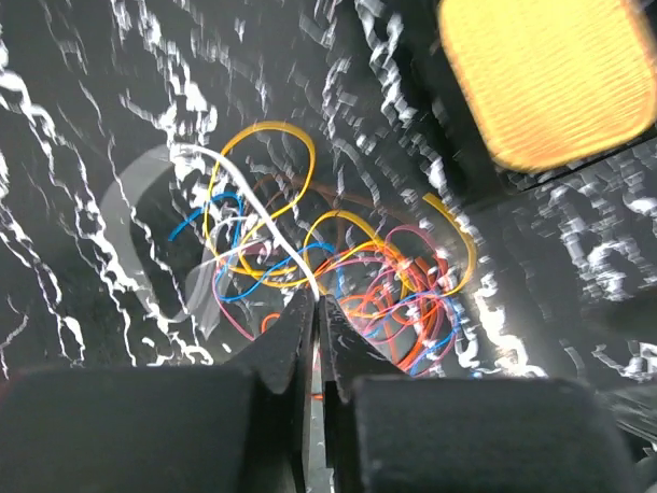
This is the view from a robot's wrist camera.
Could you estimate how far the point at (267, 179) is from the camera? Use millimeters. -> Close to 406 millimetres.
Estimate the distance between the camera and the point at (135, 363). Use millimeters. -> That's 370 millimetres.
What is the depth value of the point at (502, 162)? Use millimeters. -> 379 millimetres, roughly.
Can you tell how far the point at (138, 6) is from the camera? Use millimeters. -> Around 405 millimetres.
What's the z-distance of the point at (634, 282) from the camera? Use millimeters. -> Around 452 millimetres.
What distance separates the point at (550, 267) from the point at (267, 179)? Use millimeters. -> Estimated: 306 millimetres.
